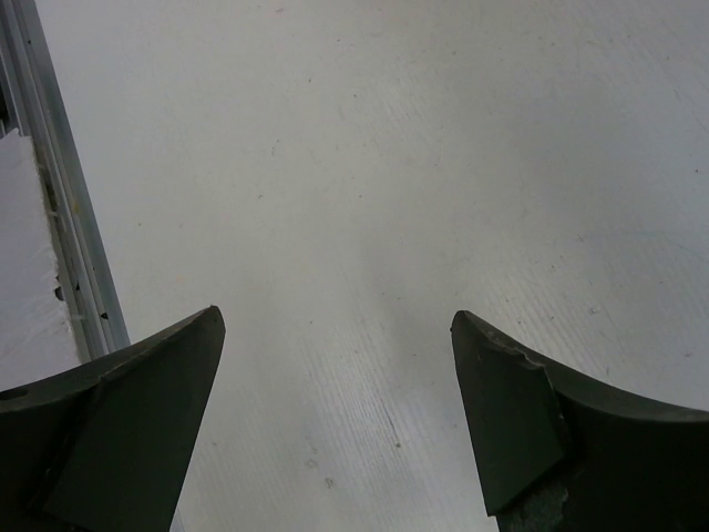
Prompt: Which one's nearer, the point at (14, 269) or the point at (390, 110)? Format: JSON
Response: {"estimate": "point at (390, 110)"}

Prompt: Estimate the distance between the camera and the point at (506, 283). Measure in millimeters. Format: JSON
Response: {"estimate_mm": 247}

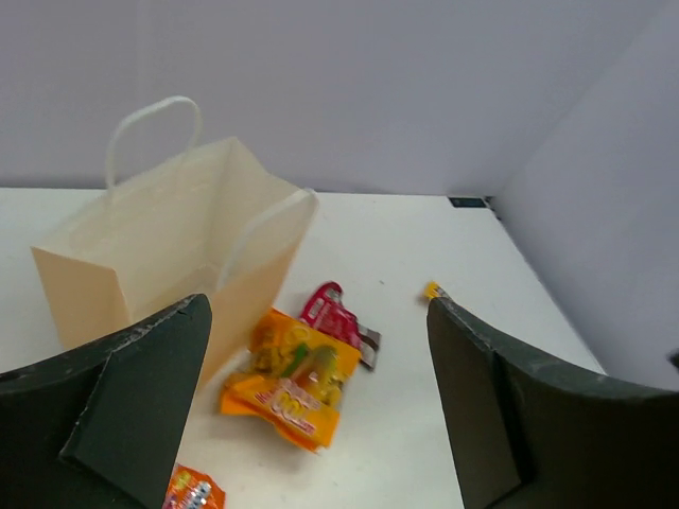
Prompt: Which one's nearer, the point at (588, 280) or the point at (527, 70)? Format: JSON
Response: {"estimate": "point at (527, 70)"}

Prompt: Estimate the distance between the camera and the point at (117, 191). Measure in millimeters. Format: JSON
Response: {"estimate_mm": 334}

